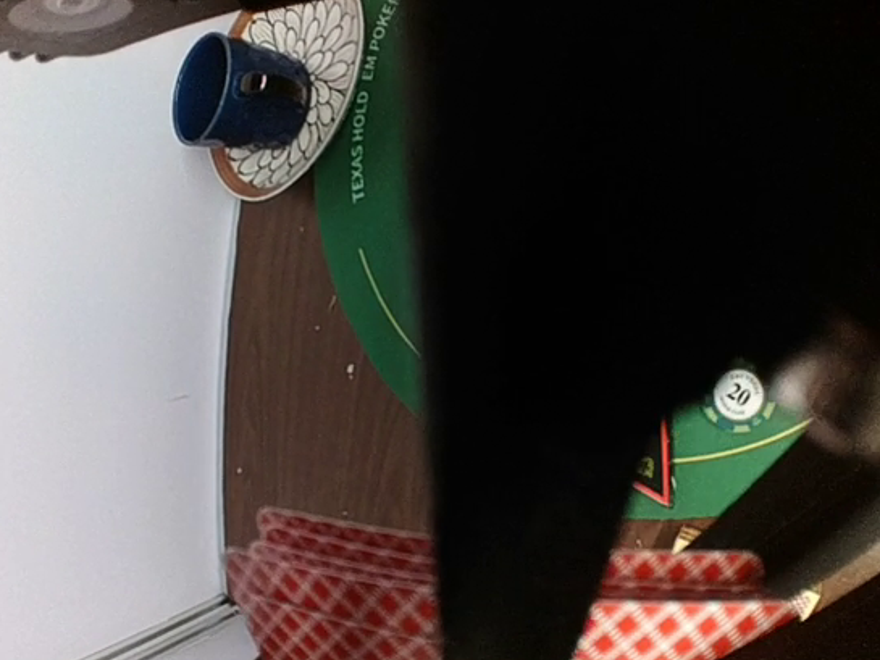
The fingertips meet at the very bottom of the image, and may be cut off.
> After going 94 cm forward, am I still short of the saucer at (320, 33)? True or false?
false
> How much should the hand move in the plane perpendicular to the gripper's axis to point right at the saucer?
left: 14.0 cm, up: 17.9 cm
